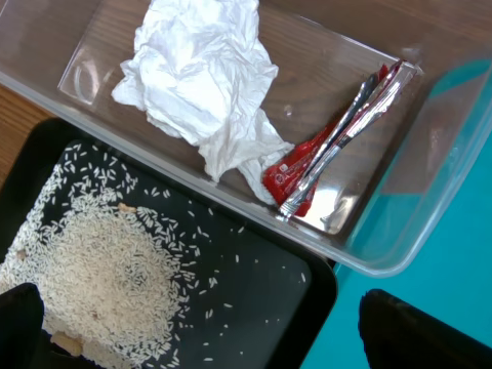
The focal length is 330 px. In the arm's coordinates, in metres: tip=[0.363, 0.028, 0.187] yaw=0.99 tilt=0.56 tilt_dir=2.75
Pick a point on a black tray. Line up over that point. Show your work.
Black tray: pixel (274, 342)
Spot straight below the gripper: (227, 247)
Error right in the image ≈ 0.039 m
Error up in the image ≈ -0.078 m
Image right, in the arm's axes = (cos(yaw), sin(yaw)) = (cos(0.99), sin(0.99)) = (0.549, 0.836)
Image up, in the arm's axes = (-sin(yaw), cos(yaw)) = (-0.836, 0.549)
Move = error right × image right + error up × image up = 0.039 × (0.549, 0.836) + (-0.078) × (-0.836, 0.549) = (0.087, -0.010) m
Target = tip + move = (0.363, 0.028) + (0.087, -0.010) = (0.450, 0.018) m
Length of the move = √(0.087² + (-0.010)²) = 0.088 m
Lined up before moving (within 0.02 m)? 0.088 ≥ 0.02, so no
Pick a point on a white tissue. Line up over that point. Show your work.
White tissue: pixel (200, 71)
Spot straight below the gripper: (227, 247)
Error right in the image ≈ -0.020 m
Error up in the image ≈ 0.142 m
Image right, in the arm's axes = (cos(yaw), sin(yaw)) = (cos(0.99), sin(0.99)) = (0.549, 0.836)
Image up, in the arm's axes = (-sin(yaw), cos(yaw)) = (-0.836, 0.549)
Move = error right × image right + error up × image up = -0.020 × (0.549, 0.836) + 0.142 × (-0.836, 0.549) = (-0.130, 0.061) m
Target = tip + move = (0.363, 0.028) + (-0.130, 0.061) = (0.233, 0.089) m
Length of the move = √((-0.130)² + 0.061²) = 0.144 m
Lined up before moving (within 0.02 m)? 0.144 ≥ 0.02, so no
